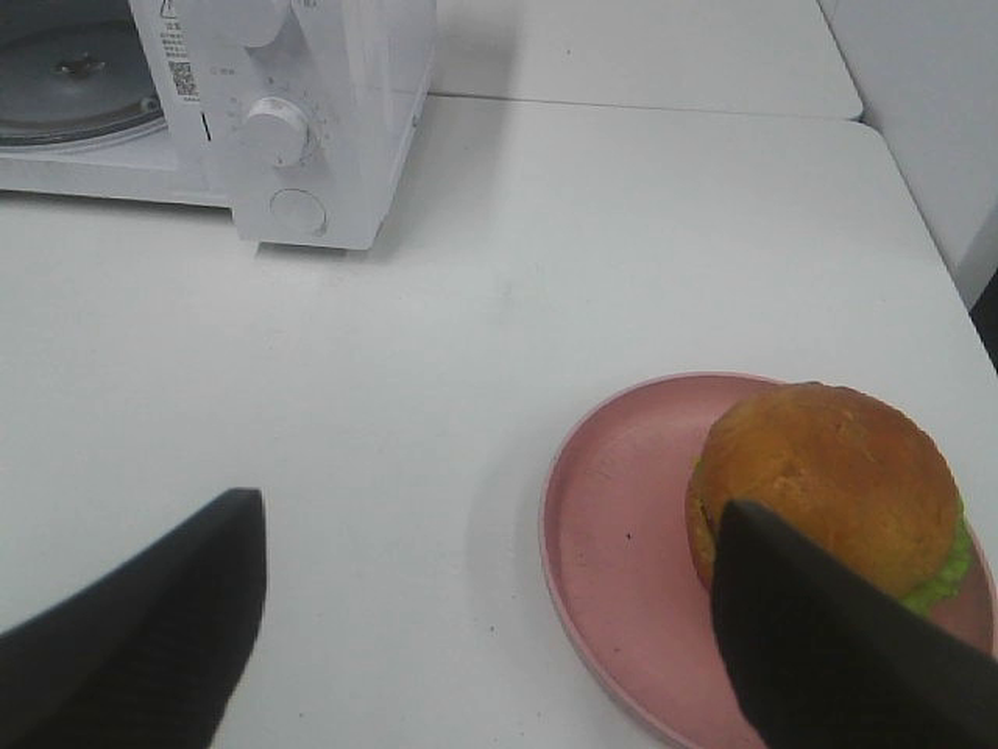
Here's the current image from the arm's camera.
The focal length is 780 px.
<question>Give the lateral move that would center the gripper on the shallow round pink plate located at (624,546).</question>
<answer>Approximately 67 mm to the right.</answer>
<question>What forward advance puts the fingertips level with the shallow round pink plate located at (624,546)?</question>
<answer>224 mm from the fingertips.</answer>
